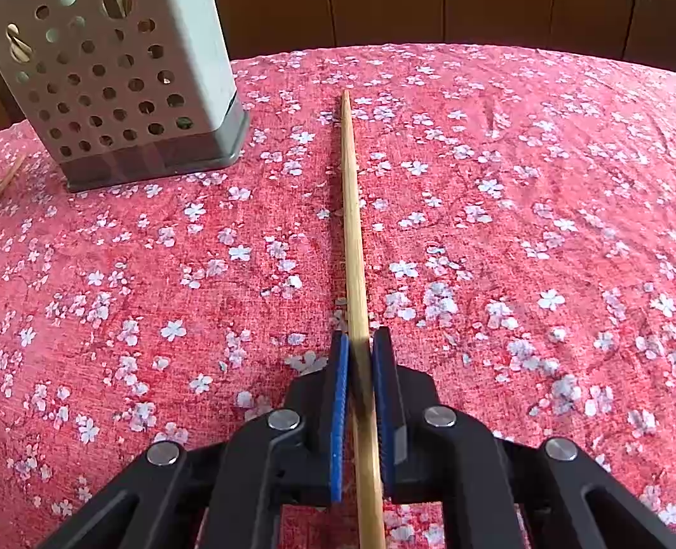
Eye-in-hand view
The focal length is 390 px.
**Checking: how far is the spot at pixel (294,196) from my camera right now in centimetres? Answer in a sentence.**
It's roughly 18 centimeters from the lens.

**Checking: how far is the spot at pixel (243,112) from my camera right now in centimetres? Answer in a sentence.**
It's roughly 23 centimeters from the lens.

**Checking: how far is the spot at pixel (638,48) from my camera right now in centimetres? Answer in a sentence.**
It's roughly 105 centimeters from the lens.

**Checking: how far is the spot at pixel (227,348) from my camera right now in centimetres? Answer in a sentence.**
It's roughly 14 centimeters from the lens.

